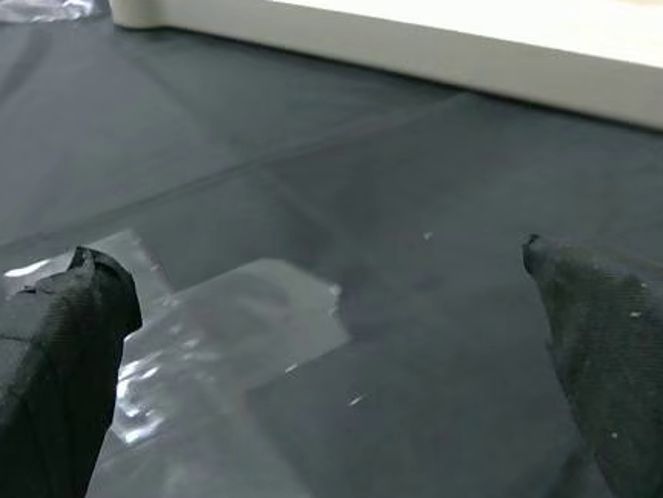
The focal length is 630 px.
From the lens, pixel (x=464, y=322) is about 23.5 cm away.
Pixel (x=201, y=119) and pixel (x=264, y=415) sit about 21.9 cm from each other.
The camera is separated from pixel (x=217, y=225) by 28.2 cm.
